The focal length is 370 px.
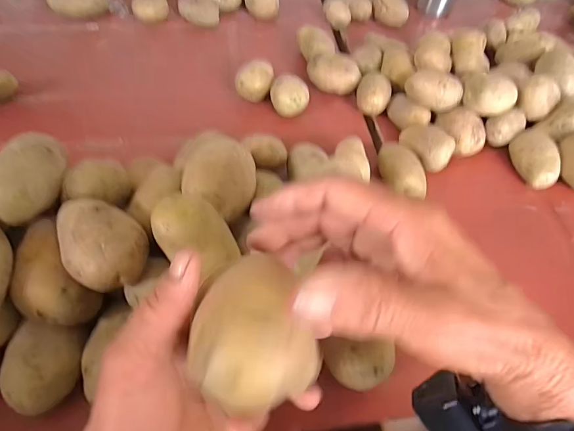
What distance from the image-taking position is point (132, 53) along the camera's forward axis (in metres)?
0.60

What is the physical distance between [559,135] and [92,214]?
0.55 metres

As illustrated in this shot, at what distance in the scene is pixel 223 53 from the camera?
0.61 metres

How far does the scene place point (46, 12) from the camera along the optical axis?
65.4cm

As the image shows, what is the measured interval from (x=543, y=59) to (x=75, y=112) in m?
0.68

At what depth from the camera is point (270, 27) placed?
0.65m

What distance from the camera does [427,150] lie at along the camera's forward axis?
45.8 centimetres

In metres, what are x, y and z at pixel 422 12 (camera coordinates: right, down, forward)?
(0.271, -0.405, 0.738)

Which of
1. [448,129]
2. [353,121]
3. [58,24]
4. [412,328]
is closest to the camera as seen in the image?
[412,328]

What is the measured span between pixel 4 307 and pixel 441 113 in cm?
51.9

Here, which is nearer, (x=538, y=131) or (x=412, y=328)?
(x=412, y=328)

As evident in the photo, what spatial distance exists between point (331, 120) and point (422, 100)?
12.2 cm

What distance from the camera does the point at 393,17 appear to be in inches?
26.64

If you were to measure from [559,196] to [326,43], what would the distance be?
0.39 m

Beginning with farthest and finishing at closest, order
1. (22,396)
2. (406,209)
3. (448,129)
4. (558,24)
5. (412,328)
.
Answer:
(558,24) → (448,129) → (22,396) → (406,209) → (412,328)

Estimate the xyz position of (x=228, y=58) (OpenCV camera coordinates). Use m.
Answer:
(-0.095, -0.255, 0.601)

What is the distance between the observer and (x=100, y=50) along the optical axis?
595 mm

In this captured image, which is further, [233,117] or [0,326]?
[233,117]

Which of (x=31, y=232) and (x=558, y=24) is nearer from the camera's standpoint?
(x=31, y=232)

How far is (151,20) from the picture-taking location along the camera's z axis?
0.62 metres

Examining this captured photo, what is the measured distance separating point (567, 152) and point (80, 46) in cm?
72.6

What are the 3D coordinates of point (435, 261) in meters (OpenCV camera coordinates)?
(0.065, 0.020, 0.162)

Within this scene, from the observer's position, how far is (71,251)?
0.876ft
